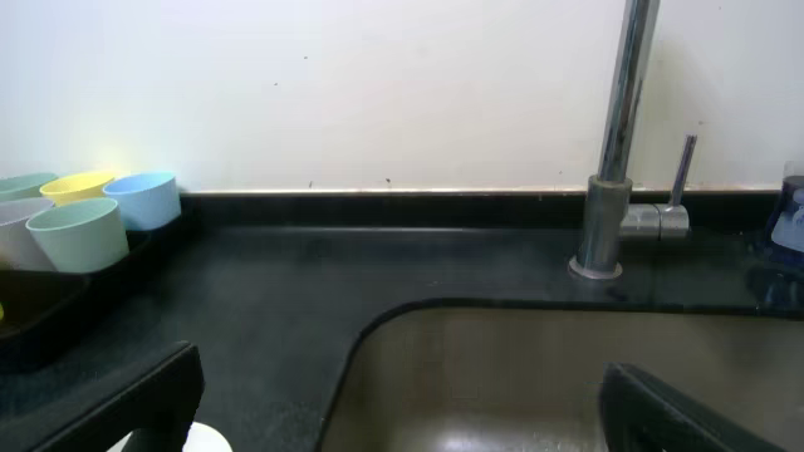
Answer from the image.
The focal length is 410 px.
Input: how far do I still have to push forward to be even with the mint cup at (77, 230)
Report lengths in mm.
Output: approx. 263 mm
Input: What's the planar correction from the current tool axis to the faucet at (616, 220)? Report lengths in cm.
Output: right: 18.9 cm, down: 9.0 cm
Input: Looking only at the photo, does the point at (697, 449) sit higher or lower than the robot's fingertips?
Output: lower
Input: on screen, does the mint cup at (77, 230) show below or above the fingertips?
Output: above
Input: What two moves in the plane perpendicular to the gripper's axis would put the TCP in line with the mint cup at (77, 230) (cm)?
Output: left: 30.9 cm, down: 10.6 cm
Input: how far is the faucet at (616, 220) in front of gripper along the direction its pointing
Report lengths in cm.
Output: approx. 26.2 cm
